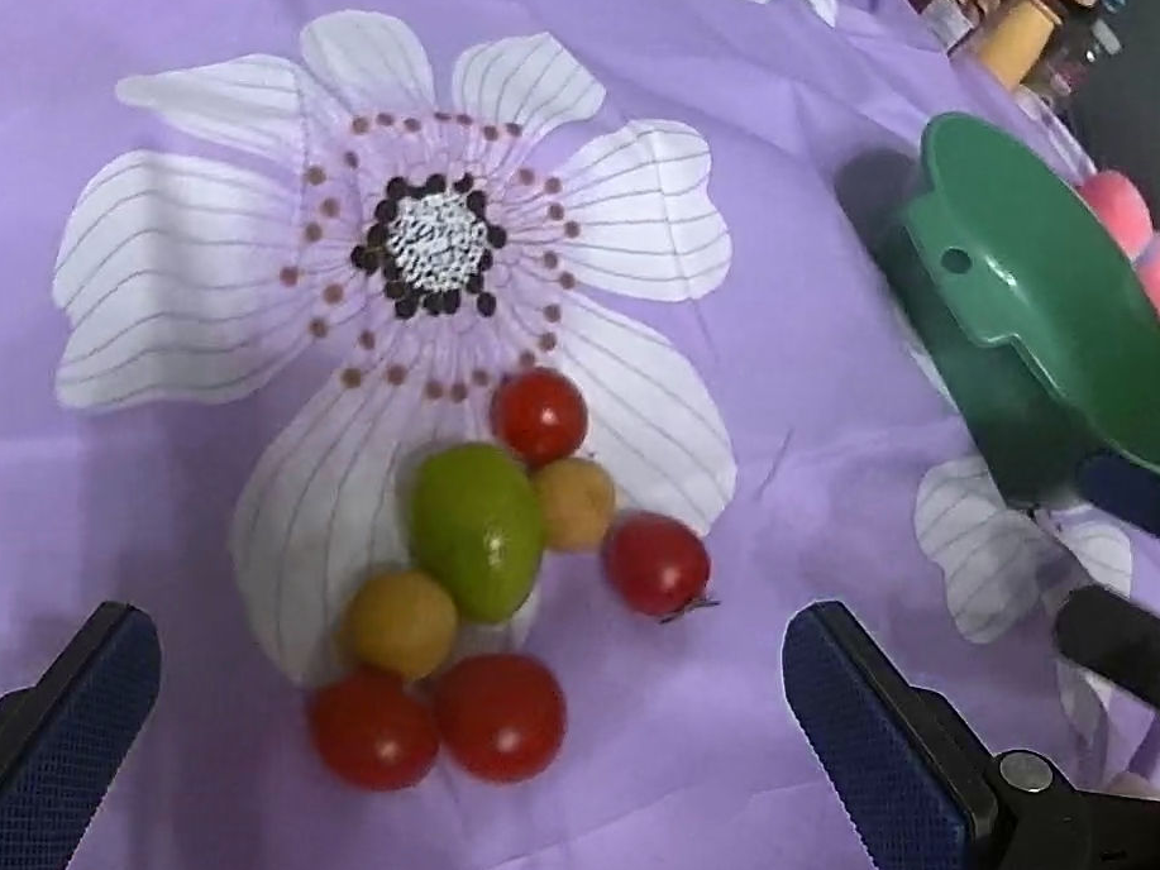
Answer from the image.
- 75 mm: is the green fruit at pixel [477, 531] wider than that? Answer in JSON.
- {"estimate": false}
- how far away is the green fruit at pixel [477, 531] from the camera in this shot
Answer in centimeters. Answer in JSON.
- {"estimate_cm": 18.2}
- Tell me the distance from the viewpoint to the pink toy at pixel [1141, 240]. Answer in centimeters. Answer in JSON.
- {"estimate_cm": 50.7}
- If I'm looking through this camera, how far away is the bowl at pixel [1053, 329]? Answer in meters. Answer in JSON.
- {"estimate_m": 0.361}
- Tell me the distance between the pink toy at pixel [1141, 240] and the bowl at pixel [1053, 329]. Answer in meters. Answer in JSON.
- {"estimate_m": 0.322}
